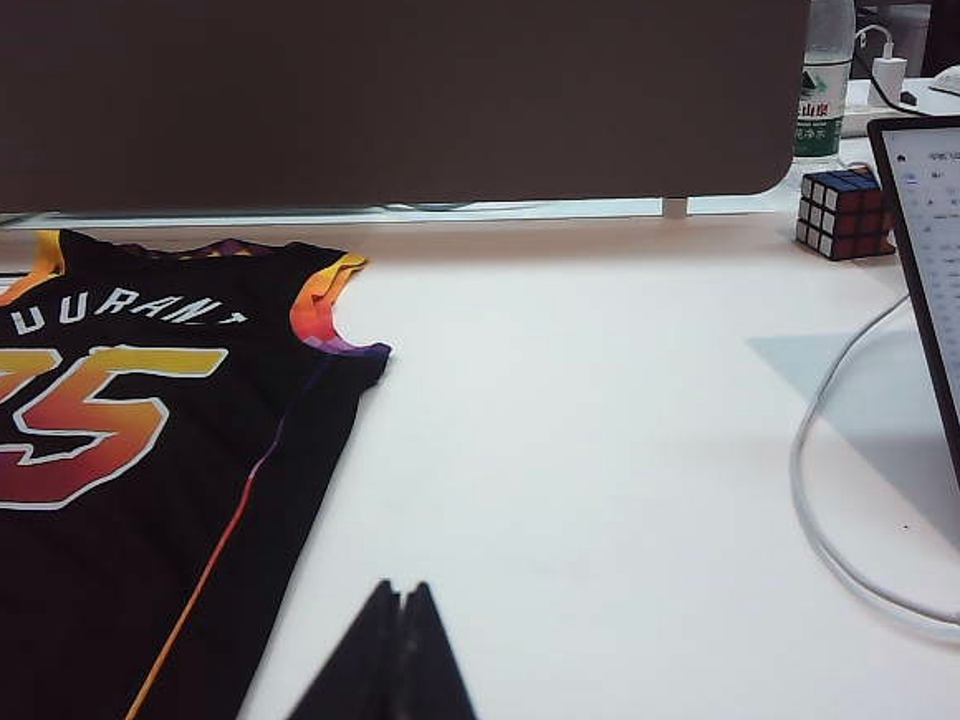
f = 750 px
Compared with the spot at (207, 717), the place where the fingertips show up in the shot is higher.
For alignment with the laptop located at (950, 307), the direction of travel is right.
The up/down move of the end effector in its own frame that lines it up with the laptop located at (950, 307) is 9.0 cm down.
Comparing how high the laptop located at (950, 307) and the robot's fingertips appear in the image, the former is higher.
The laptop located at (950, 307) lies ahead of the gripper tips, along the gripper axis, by 23.4 cm.
